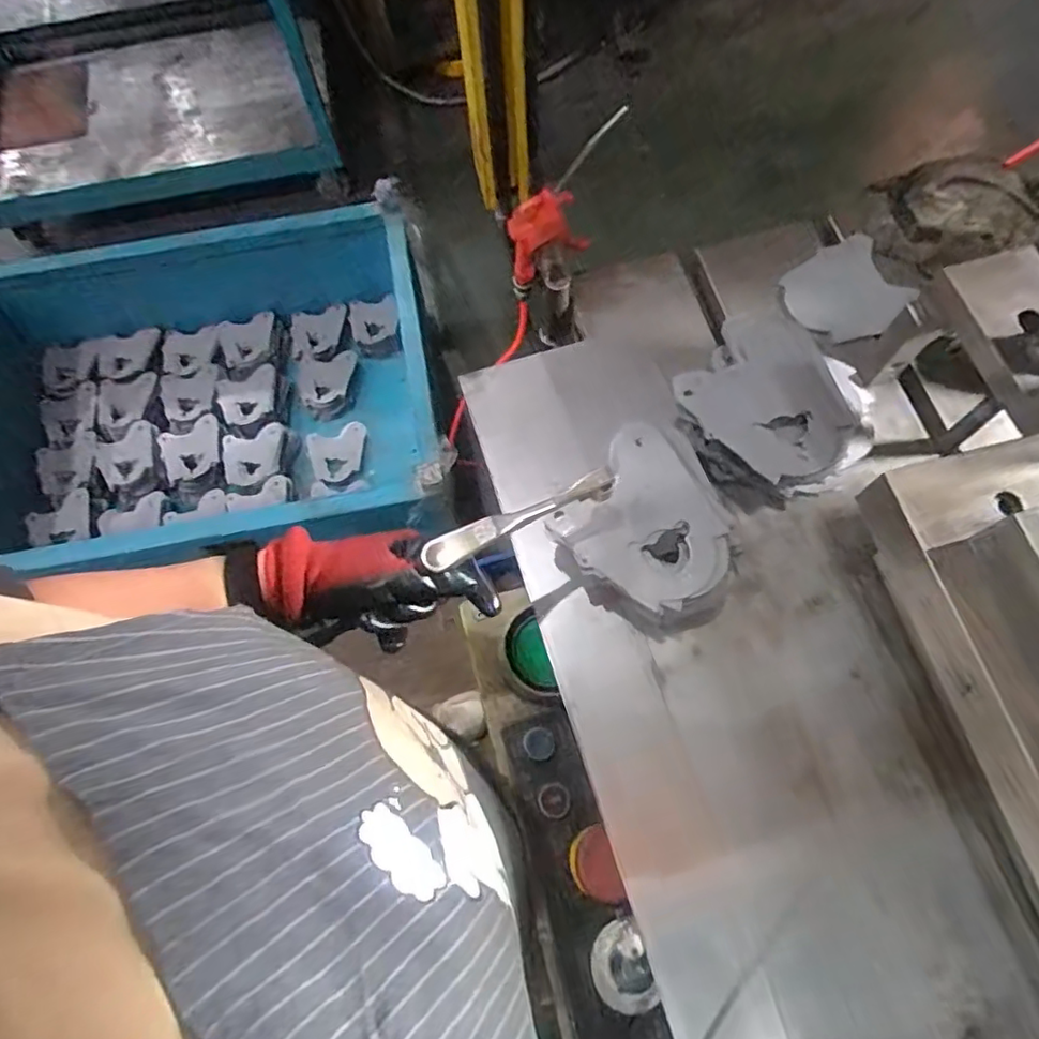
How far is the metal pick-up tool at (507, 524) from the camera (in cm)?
46.6
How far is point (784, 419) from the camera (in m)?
0.550
